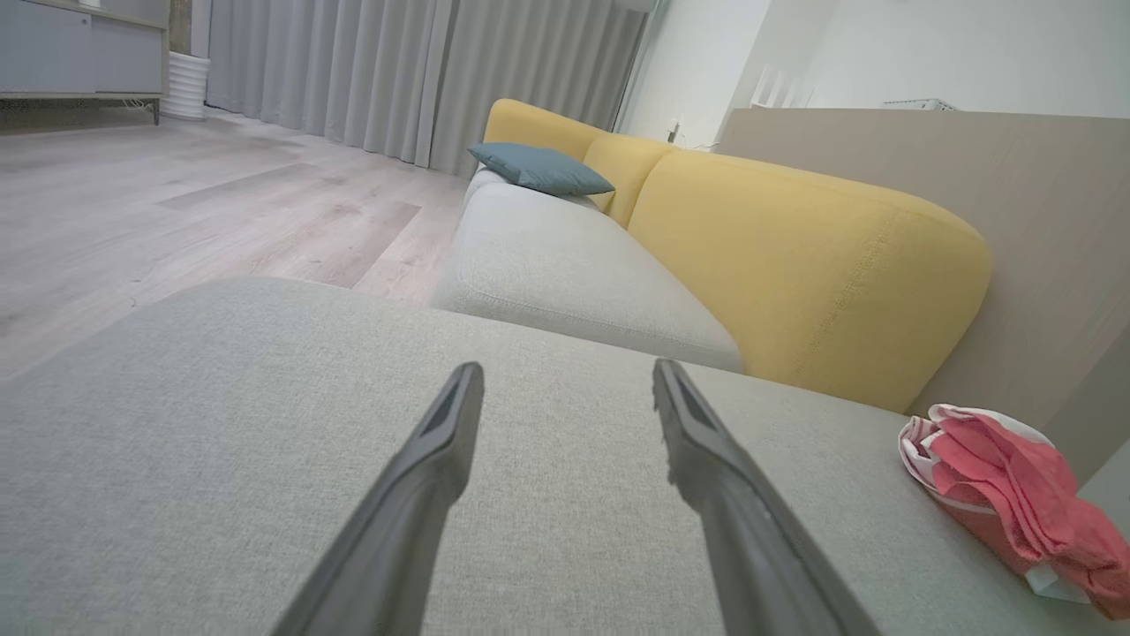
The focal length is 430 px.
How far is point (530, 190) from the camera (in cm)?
162.7
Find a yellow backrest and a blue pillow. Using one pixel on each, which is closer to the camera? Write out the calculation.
Yellow backrest: pixel (833, 268), depth ≈ 70.9 cm
Blue pillow: pixel (535, 169), depth ≈ 168.5 cm
Comparison: 70.9 < 168.5
Answer: yellow backrest
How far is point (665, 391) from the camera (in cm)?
9.5
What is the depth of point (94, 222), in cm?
114.1
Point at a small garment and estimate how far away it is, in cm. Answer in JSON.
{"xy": [983, 460], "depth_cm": 36.3}
